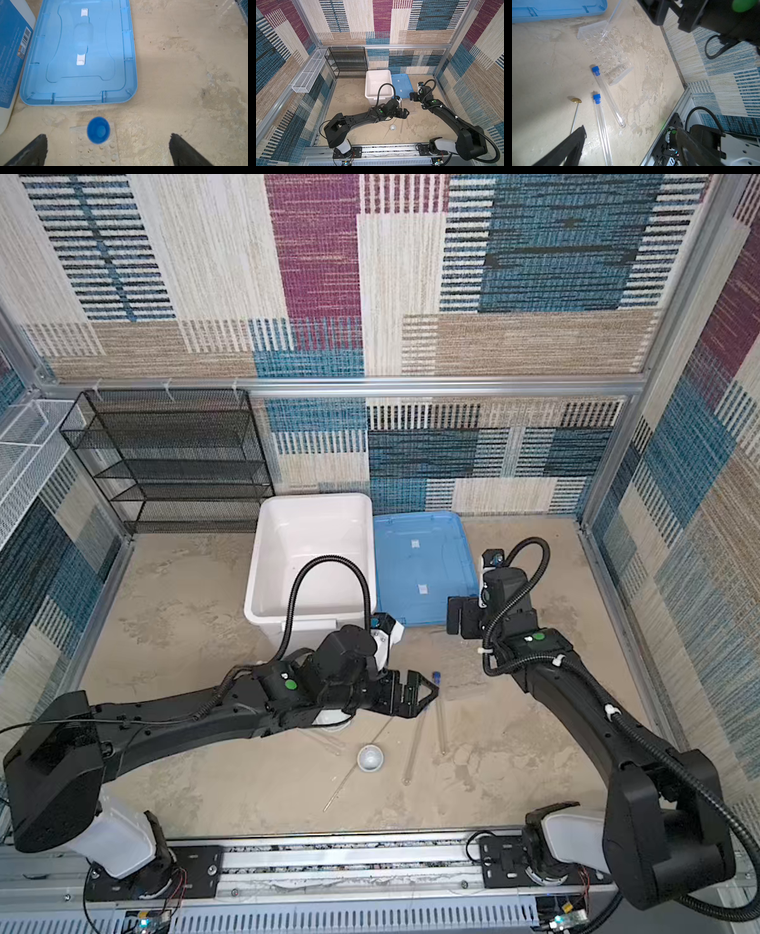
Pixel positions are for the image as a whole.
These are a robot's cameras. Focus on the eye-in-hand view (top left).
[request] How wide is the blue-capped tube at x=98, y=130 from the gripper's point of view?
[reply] 41 mm
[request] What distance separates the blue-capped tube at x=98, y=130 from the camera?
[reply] 227 mm
